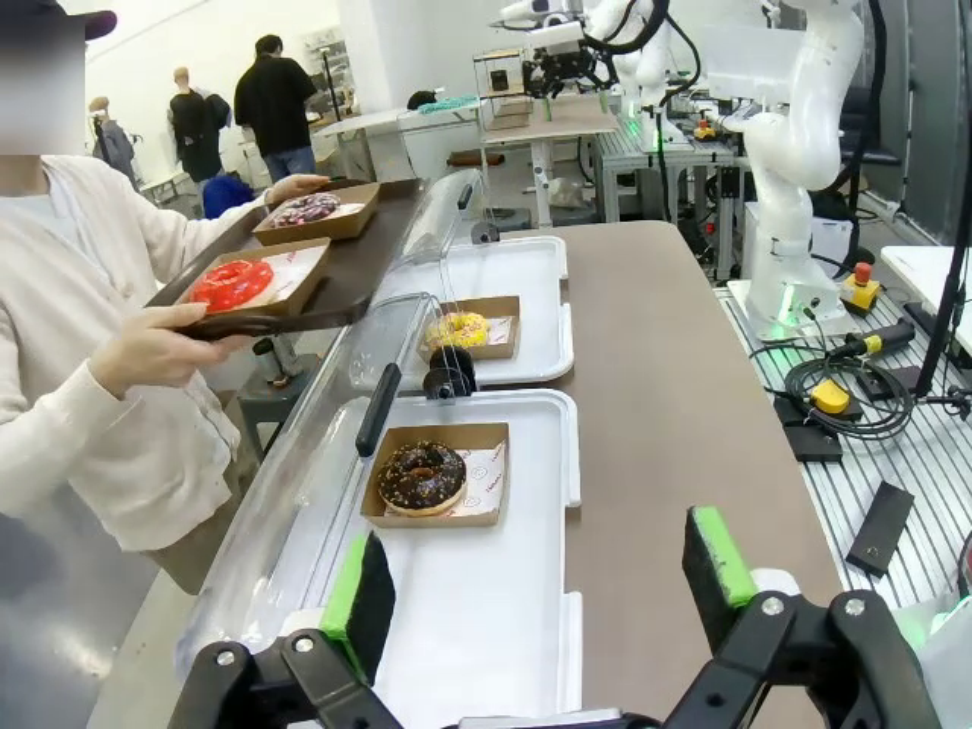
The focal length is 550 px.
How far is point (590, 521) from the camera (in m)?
0.518
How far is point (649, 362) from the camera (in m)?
0.706
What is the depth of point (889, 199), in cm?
341.2
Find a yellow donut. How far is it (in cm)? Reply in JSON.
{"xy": [457, 330], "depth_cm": 78.2}
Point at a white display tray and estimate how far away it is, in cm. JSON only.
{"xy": [527, 269], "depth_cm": 94.9}
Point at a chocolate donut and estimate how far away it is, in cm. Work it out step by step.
Location: (422, 477)
Endpoints: (378, 479), (465, 479)
Size in the image = 465 - 378 = 87 px
True size ≈ 9.2 cm
Distance from the camera = focal length × true size / size in the image = 550 × 9.2 / 87 = 58.2 cm
